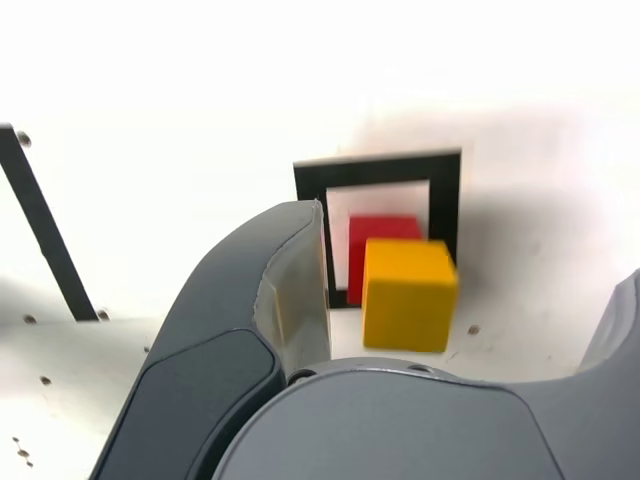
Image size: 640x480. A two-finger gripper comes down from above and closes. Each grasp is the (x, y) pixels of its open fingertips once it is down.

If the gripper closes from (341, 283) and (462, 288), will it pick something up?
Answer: Yes

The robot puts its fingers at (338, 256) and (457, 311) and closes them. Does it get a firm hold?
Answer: Yes

